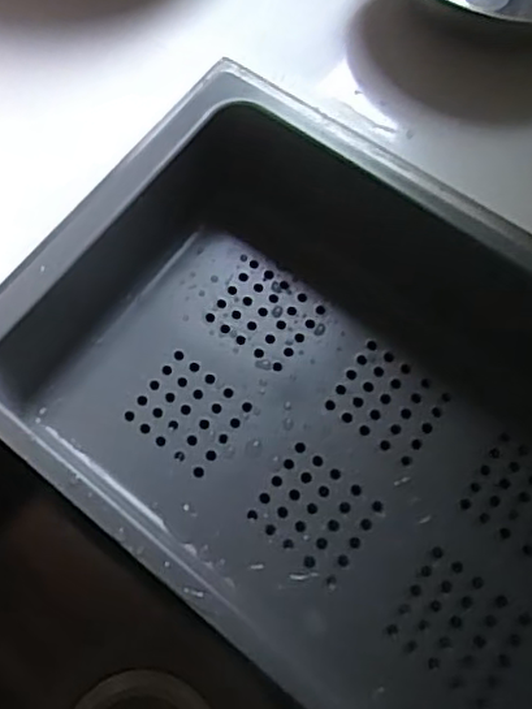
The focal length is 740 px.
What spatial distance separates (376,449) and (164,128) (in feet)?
0.74

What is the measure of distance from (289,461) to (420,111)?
225 mm

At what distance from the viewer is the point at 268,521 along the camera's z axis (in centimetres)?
43.4

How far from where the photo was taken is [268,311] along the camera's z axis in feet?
1.56

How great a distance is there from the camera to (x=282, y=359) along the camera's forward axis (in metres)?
0.47

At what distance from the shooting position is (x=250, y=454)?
0.45 meters

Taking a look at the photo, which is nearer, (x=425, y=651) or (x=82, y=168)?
(x=425, y=651)

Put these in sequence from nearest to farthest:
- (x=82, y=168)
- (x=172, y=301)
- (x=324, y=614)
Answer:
(x=324, y=614), (x=172, y=301), (x=82, y=168)

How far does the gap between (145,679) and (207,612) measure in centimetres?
21.0

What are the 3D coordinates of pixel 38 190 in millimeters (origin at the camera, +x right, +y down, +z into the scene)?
(-178, -127, 549)

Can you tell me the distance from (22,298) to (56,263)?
2.6 cm

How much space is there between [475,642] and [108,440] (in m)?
0.22

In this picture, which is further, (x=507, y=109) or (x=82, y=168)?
(x=82, y=168)

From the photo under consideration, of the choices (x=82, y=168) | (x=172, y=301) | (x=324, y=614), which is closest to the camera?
(x=324, y=614)

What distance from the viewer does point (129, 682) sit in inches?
20.10

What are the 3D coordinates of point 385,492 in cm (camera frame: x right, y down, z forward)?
(6.5, 7.5, 44.8)

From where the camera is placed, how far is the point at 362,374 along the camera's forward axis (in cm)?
47.0

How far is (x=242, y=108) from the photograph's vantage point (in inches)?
16.93

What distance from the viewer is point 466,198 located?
425mm

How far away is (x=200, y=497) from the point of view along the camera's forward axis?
1.430ft

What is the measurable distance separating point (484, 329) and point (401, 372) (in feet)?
0.18

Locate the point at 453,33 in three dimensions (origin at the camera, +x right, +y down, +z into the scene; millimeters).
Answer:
(118, -203, 459)

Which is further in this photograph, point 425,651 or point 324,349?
point 324,349
